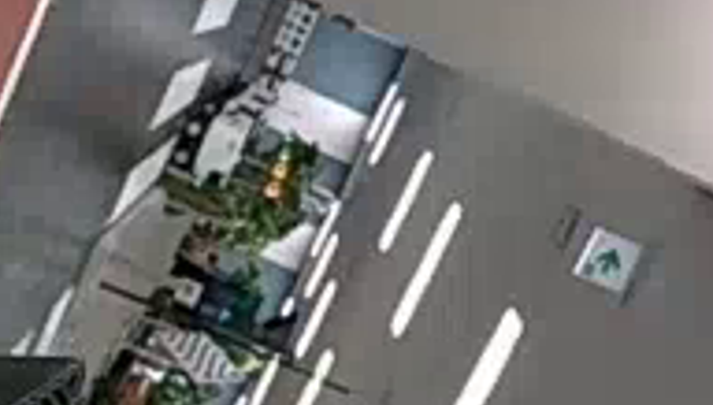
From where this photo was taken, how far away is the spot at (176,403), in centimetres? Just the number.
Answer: 782.8
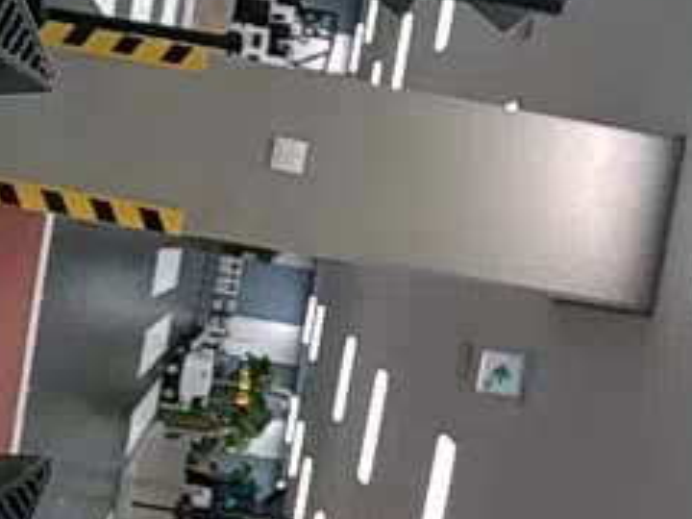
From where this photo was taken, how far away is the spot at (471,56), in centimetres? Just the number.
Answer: 538.9
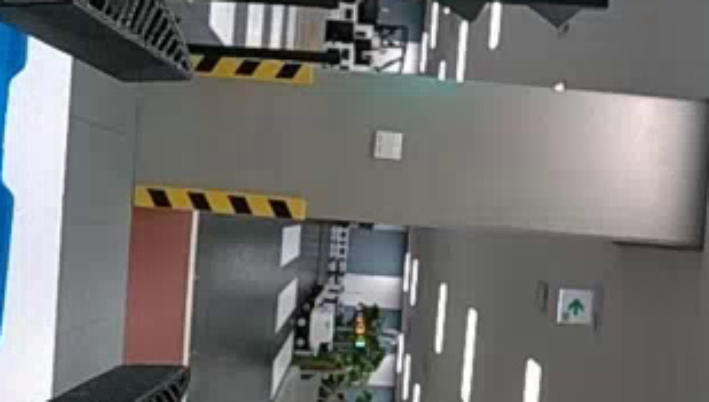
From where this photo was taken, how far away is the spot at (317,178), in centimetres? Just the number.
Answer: 226.9
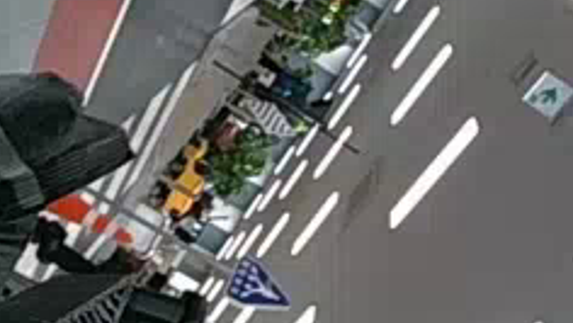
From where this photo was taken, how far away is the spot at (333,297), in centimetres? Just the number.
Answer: 515.0
